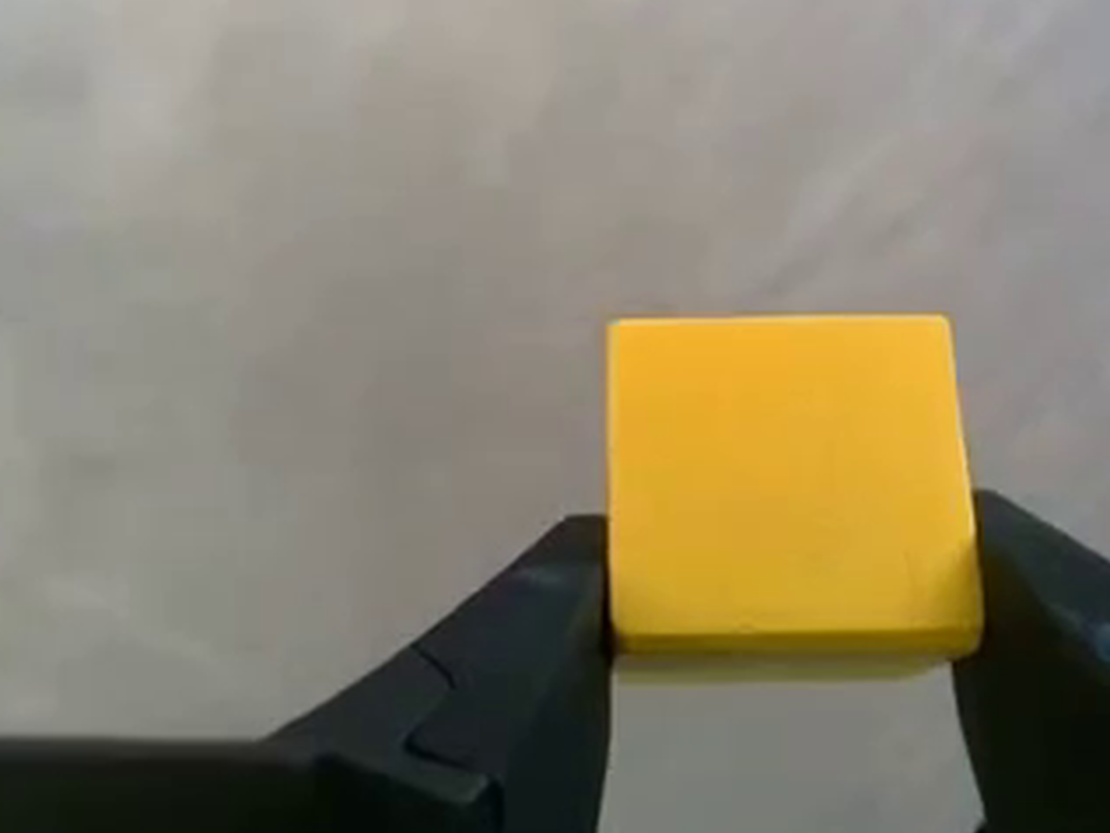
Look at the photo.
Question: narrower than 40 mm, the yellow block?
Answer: Yes.

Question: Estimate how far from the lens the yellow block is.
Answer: Looking through the camera, the yellow block is about 92 mm away.

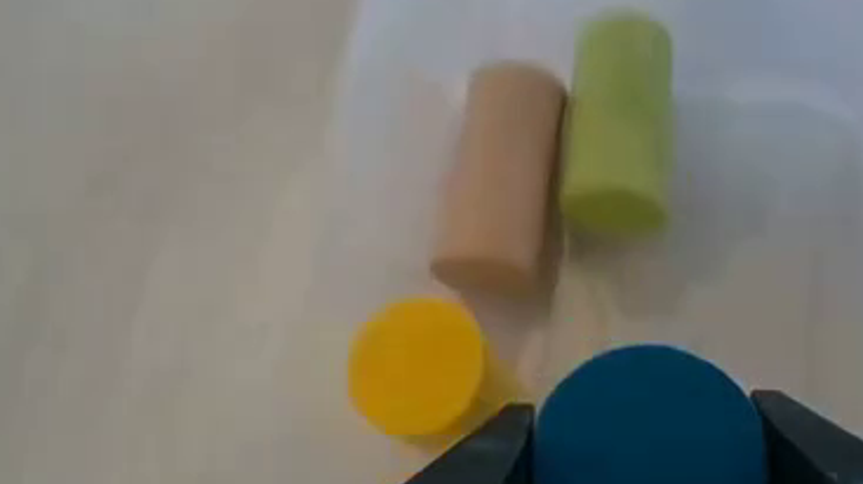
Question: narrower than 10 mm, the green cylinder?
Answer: No.

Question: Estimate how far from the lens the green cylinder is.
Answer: Looking through the camera, the green cylinder is about 198 mm away.

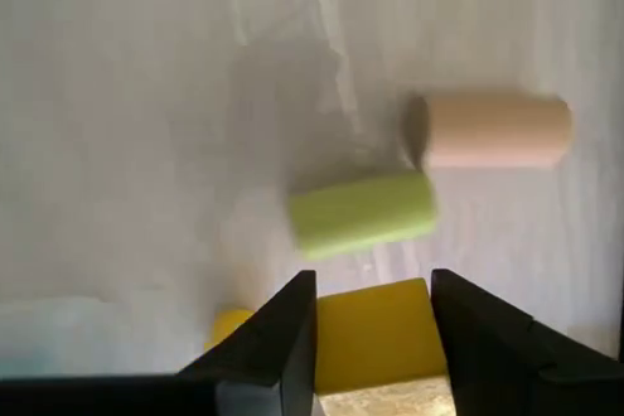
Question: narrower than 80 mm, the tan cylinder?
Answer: Yes.

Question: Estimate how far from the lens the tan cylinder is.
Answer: Looking through the camera, the tan cylinder is about 166 mm away.

